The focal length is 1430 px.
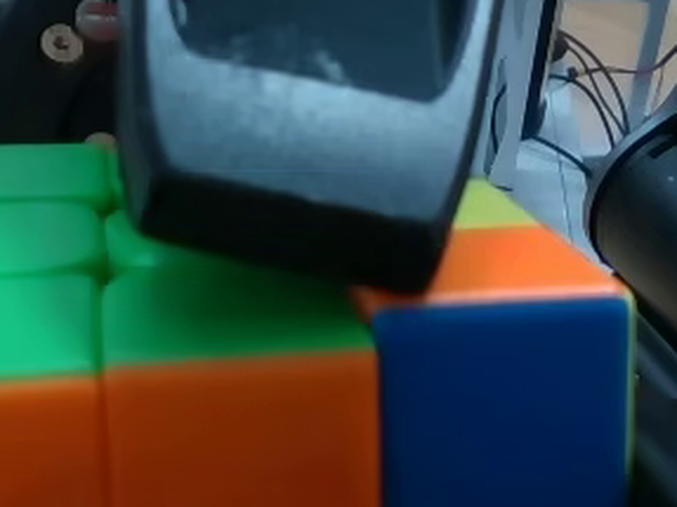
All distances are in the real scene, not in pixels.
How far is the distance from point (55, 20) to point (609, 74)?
4.270 feet

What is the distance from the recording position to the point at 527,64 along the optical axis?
1.059 metres

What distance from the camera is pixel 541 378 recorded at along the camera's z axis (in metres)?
0.096

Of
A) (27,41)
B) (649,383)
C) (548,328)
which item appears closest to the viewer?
(548,328)

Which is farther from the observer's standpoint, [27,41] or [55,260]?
[27,41]

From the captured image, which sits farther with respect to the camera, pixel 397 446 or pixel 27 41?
pixel 27 41

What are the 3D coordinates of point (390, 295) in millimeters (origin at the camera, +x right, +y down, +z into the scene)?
(3, 3, 95)

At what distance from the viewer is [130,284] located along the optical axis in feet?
0.331

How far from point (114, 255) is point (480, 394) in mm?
31

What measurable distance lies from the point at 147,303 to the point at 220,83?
16mm

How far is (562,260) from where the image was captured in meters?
0.102

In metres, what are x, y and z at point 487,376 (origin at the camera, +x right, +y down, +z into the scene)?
(0.009, 0.008, 0.095)

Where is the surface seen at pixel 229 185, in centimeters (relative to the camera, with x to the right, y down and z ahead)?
(-0.7, -0.4, 8.9)

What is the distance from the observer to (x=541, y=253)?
4.10 inches

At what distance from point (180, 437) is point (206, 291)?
0.013 m

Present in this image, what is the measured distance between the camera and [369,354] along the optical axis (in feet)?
0.300

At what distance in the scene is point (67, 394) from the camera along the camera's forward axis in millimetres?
87

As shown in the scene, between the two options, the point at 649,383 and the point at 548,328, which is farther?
the point at 649,383

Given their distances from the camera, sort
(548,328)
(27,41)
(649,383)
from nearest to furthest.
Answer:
(548,328) → (27,41) → (649,383)

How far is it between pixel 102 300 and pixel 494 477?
29 mm

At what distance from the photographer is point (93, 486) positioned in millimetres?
90

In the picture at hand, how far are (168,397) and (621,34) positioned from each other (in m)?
1.467

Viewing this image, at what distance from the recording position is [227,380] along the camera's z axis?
0.293ft
